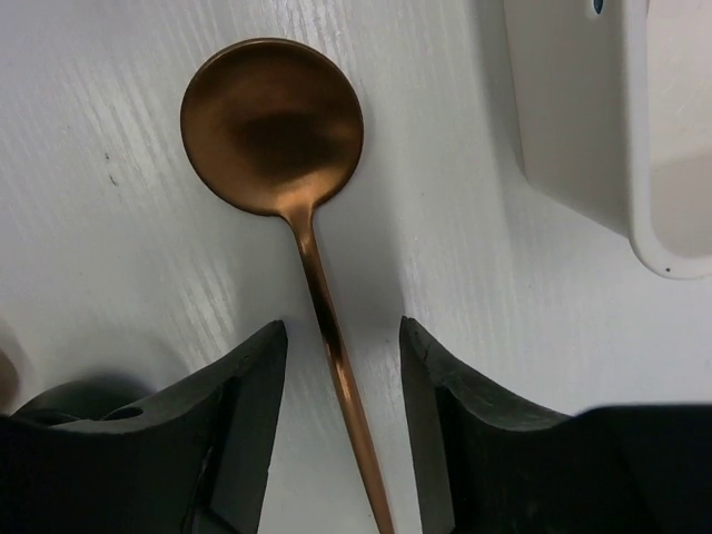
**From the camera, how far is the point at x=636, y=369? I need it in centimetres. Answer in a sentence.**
The distance from the camera to the point at x=636, y=369 is 17.0 centimetres.

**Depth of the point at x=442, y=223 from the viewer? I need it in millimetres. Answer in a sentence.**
Measured from the camera, the point at x=442, y=223 is 144 millimetres away.

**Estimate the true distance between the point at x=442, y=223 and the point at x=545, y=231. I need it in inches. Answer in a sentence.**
A string stretched from the point at x=442, y=223 to the point at x=545, y=231 would measure 1.4 inches.

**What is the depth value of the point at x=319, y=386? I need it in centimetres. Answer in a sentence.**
From the lens, the point at x=319, y=386 is about 15.7 centimetres away.

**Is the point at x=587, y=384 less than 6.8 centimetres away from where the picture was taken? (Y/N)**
N

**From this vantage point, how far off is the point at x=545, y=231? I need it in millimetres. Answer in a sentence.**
In this image, the depth of the point at x=545, y=231 is roughly 149 millimetres.

